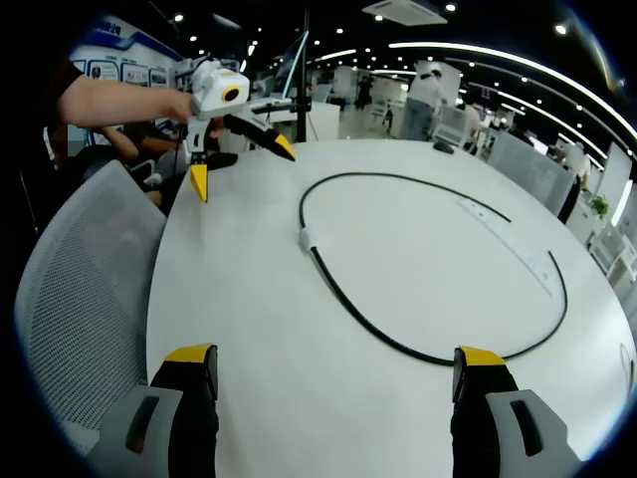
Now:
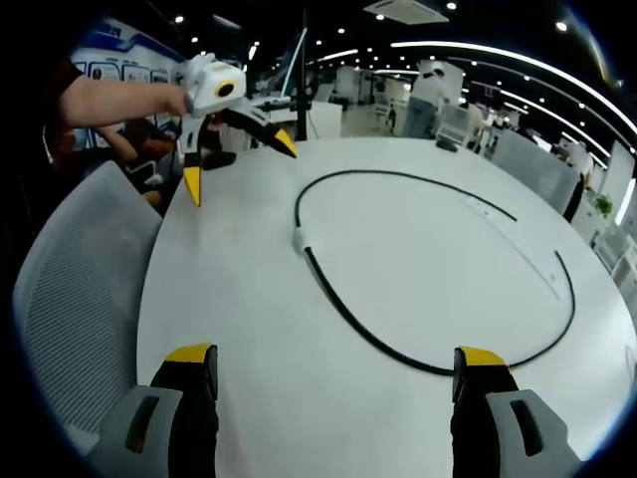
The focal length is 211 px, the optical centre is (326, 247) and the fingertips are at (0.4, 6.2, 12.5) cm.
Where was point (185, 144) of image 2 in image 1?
[192, 144]
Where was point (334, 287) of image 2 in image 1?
[340, 286]
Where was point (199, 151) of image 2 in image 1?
[205, 151]
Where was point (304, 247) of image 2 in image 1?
[310, 246]
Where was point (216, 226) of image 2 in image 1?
[220, 225]
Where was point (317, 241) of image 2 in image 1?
[321, 241]
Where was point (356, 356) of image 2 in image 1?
[362, 350]
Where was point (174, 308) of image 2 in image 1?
[181, 306]
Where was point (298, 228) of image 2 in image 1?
[303, 228]
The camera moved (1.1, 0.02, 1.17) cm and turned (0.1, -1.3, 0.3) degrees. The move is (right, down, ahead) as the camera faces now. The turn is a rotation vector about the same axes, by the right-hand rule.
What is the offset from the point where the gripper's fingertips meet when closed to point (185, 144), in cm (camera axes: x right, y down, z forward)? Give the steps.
Same point in image 1: (192, 144)
Lens distortion: too large to triangulate
Depth by eye ≈ 19.6 cm
Right of the camera ≈ -17.5 cm
Down from the camera ≈ -12.7 cm
From the fingertips = (right, down, depth) - fingertips = (-17.5, -12.7, 19.6) - (0.4, 6.2, 12.5) = (-17.9, -18.9, 7.1) cm
Between the fingers? no
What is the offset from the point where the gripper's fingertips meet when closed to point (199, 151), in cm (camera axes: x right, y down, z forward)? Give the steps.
Same point in image 1: (205, 151)
Lens distortion: too large to triangulate
Depth by eye ≈ 20.7 cm
Right of the camera ≈ -15.7 cm
Down from the camera ≈ -11.8 cm
From the fingertips = (right, down, depth) - fingertips = (-15.7, -11.8, 20.7) - (0.4, 6.2, 12.5) = (-16.1, -18.0, 8.2) cm
Between the fingers? no
